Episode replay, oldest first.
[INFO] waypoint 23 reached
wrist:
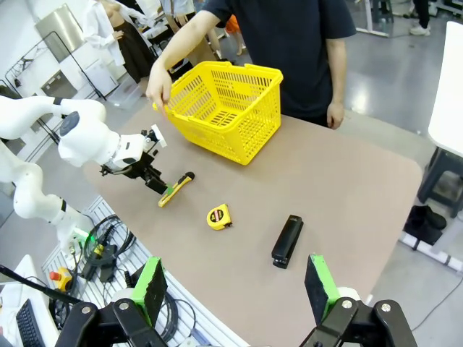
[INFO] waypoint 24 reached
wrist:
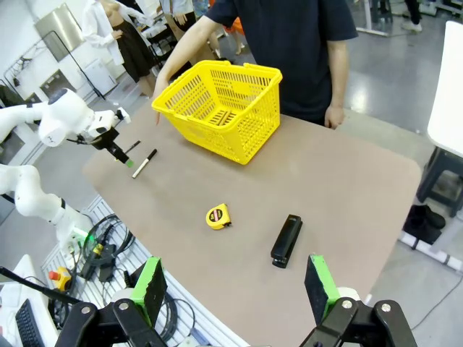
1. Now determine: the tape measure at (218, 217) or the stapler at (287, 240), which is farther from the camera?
tape measure
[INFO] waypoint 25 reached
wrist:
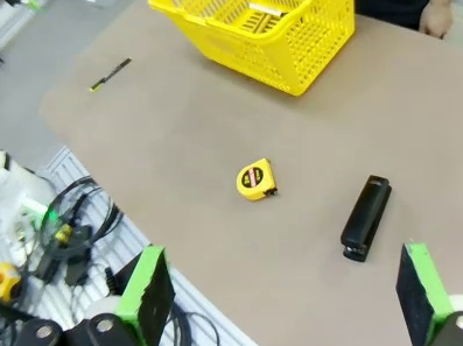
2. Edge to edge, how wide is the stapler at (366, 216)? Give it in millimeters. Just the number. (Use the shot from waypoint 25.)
42
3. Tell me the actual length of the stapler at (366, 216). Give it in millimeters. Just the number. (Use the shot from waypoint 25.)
121
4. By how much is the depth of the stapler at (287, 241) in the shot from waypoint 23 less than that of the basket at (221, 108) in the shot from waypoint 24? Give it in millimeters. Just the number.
404
